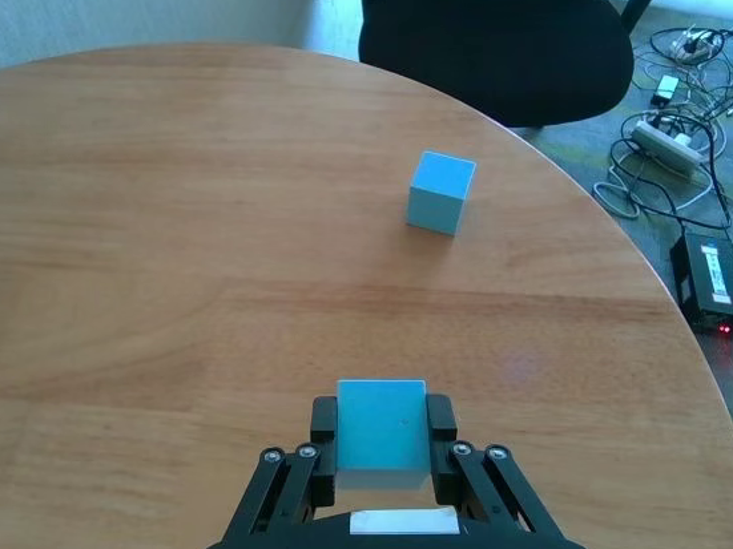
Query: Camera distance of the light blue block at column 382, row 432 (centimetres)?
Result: 16.1 cm.
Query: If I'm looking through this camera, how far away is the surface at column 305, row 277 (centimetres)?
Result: 27.8 cm.
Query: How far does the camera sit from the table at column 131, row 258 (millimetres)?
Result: 283 mm.
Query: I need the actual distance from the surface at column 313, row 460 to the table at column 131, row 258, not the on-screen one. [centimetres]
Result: 19.5 cm.
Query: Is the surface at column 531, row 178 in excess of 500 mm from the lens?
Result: No.
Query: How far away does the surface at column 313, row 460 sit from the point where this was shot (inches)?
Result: 5.4 in.
